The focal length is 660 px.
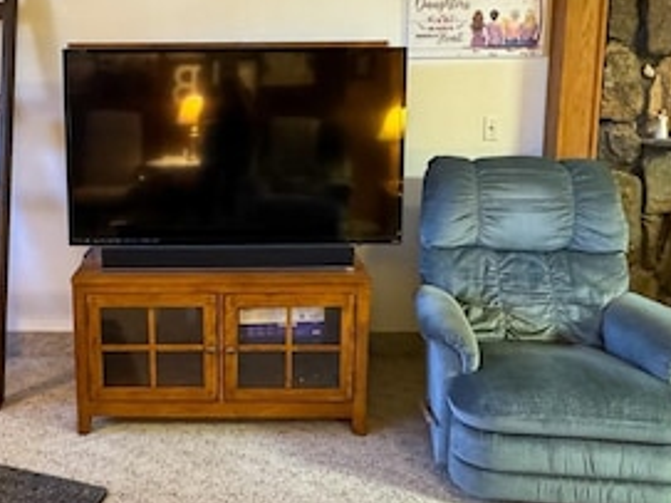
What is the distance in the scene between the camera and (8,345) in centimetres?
298

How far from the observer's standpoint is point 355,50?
7.99 ft

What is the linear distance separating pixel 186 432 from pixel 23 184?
51.2 inches

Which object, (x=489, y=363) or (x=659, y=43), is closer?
(x=489, y=363)

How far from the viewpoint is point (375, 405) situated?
9.47 ft

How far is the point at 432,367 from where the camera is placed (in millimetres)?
2439

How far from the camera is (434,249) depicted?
266 cm

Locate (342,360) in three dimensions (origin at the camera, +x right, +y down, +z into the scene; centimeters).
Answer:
(0, 39, 258)

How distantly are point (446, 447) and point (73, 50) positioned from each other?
6.28 feet

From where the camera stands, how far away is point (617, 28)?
9.92 ft

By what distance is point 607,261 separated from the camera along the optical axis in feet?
8.87

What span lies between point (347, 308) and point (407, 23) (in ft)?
4.18

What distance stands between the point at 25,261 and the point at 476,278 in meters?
1.97

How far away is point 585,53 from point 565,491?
1724 mm

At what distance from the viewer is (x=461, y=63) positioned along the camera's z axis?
116 inches

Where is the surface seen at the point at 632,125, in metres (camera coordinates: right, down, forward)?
(1.29, -0.59, 3.15)

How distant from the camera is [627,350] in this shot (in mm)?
2471

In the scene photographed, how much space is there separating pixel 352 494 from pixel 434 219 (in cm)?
102

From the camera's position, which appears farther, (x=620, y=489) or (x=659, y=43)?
(x=659, y=43)

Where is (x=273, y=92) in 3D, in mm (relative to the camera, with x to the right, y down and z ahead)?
(-246, -611, 2441)
